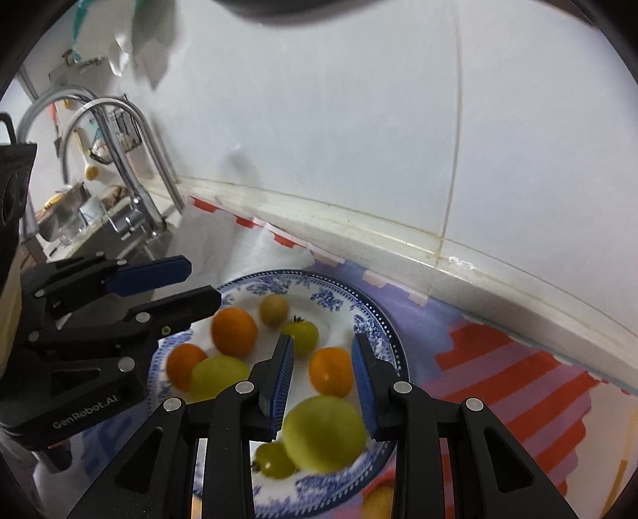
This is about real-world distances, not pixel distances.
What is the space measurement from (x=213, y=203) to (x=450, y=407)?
0.817 feet

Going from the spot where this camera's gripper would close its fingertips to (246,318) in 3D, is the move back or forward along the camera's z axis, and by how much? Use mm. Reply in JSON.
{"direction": "forward", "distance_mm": 53}

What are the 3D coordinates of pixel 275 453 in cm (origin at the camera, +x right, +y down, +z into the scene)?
(-2.8, 10.7, 11.7)

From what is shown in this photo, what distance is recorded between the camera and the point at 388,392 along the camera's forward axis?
0.247 feet

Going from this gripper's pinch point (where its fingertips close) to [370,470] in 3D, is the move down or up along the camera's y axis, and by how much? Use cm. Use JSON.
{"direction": "down", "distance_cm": 8.2}

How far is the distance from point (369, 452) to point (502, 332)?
140 millimetres

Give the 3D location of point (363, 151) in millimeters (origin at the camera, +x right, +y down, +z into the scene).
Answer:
(30, -90, 164)

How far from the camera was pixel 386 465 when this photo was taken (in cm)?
12.1

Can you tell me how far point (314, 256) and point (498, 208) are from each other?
17.6 cm

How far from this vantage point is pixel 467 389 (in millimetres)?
146

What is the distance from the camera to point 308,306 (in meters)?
0.214

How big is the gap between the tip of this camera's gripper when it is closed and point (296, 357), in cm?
6.5

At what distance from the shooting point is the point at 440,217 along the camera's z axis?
6.34 inches

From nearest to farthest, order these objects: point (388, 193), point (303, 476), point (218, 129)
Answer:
point (303, 476), point (388, 193), point (218, 129)

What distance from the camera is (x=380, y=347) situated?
6.78 inches

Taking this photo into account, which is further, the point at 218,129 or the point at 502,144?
the point at 218,129

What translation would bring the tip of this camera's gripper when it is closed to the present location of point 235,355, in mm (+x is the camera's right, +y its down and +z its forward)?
(-69, 27, 49)

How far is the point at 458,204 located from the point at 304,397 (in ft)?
0.569

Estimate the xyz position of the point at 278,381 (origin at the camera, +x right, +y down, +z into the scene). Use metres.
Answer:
(-0.016, 0.039, 0.084)

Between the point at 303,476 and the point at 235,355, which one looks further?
the point at 235,355

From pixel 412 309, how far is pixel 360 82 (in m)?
0.177

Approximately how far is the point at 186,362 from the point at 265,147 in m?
0.208

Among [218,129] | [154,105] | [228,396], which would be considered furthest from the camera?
[154,105]

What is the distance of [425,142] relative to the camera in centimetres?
13.0

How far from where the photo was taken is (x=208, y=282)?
0.811ft

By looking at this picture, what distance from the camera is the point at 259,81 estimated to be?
16.0 cm

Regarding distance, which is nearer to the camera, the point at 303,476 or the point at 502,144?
the point at 502,144
